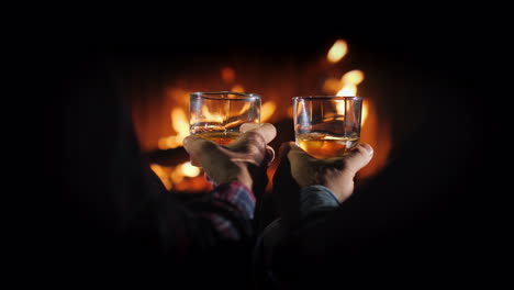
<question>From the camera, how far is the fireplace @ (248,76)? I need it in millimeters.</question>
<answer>approximately 983 mm</answer>
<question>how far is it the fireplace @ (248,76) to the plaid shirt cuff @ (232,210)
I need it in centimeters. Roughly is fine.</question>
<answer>approximately 53 cm</answer>
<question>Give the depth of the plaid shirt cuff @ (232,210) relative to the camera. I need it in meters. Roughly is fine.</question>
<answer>approximately 0.52 m</answer>
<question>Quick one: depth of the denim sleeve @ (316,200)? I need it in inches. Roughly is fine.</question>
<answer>approximately 22 in</answer>
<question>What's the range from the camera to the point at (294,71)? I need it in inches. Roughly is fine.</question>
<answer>approximately 39 in</answer>
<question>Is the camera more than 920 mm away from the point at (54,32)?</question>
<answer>no</answer>
